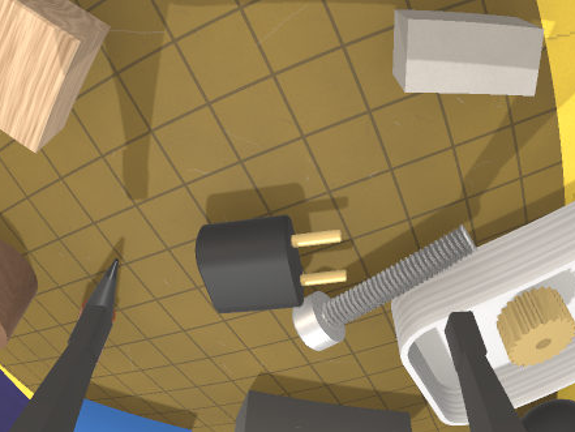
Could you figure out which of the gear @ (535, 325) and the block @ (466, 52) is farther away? the gear
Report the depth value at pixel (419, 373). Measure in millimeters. 171 mm
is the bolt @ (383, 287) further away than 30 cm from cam no
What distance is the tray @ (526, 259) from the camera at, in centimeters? 14.3 cm
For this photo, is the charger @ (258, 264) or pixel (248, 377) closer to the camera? the charger @ (258, 264)
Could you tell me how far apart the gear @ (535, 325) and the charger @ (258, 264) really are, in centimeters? 12.1 cm
